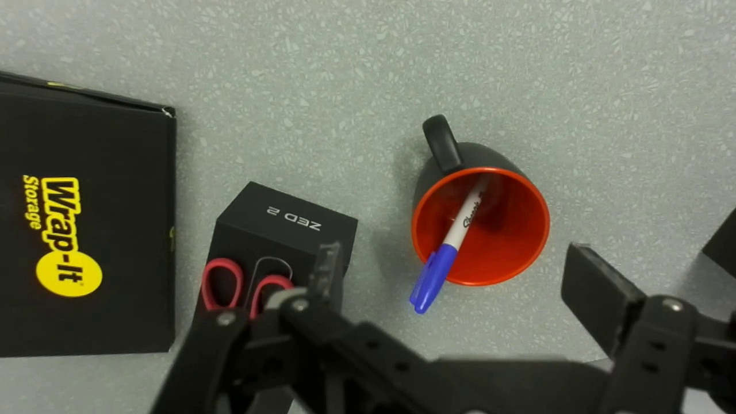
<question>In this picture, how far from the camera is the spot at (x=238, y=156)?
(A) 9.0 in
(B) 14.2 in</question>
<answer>B</answer>
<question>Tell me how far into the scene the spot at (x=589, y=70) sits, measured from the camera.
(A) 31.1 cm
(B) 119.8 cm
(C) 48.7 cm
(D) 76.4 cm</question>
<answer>A</answer>
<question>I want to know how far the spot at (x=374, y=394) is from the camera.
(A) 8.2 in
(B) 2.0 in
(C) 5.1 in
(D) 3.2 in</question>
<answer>D</answer>
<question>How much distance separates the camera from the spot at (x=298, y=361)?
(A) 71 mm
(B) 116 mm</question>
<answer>B</answer>
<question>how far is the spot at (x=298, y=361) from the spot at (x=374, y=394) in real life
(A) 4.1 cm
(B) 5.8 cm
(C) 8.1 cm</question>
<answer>A</answer>
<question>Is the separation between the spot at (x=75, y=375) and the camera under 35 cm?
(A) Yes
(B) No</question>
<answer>B</answer>
